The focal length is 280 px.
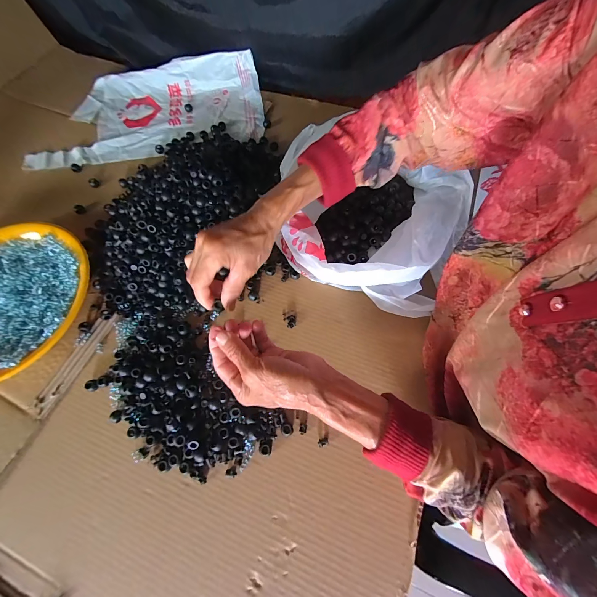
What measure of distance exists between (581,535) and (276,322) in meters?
0.318

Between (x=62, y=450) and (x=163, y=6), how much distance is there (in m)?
0.775

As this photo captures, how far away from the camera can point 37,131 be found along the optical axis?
57.5 cm

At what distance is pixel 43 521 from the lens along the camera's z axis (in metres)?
0.313

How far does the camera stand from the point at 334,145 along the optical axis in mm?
294

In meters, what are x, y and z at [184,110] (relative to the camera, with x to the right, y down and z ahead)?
(-0.237, -0.390, 0.565)

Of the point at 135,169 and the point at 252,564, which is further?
the point at 135,169

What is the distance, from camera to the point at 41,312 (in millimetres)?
383

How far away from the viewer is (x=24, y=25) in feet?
2.084

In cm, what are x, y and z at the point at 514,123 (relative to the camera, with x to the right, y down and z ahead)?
(19.7, -15.9, 25.3)

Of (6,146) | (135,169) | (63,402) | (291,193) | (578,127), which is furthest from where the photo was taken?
(6,146)

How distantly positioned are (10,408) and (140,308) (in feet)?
0.647

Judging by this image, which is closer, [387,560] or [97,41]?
[387,560]

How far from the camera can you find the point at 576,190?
216 mm

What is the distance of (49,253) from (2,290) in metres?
0.081

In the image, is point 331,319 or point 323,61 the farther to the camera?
point 323,61

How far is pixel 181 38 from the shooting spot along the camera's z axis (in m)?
0.576

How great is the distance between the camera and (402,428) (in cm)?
25.4

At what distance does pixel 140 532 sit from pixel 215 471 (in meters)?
0.097

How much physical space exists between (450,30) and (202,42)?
477 millimetres

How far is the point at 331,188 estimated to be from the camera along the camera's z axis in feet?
1.022

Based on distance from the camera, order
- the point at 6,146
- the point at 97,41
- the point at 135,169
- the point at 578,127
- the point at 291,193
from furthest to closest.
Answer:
the point at 97,41
the point at 6,146
the point at 135,169
the point at 291,193
the point at 578,127

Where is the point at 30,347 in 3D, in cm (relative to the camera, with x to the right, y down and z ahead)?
(-34.8, 6.3, 35.4)
